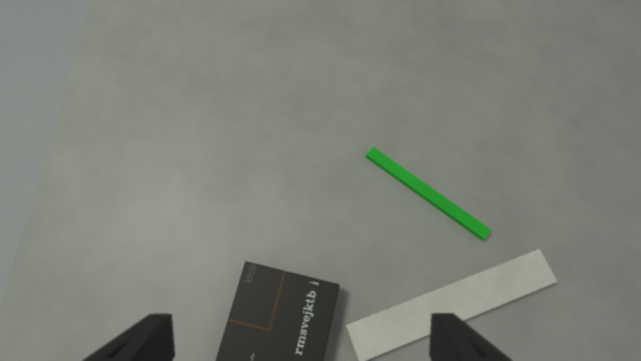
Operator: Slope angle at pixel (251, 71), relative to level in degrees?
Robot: 0 deg
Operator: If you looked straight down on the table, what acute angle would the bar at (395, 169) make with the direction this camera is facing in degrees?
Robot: 55 deg
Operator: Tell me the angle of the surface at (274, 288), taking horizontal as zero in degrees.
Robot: 0 deg
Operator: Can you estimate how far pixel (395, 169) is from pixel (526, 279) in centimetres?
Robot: 14.5 cm
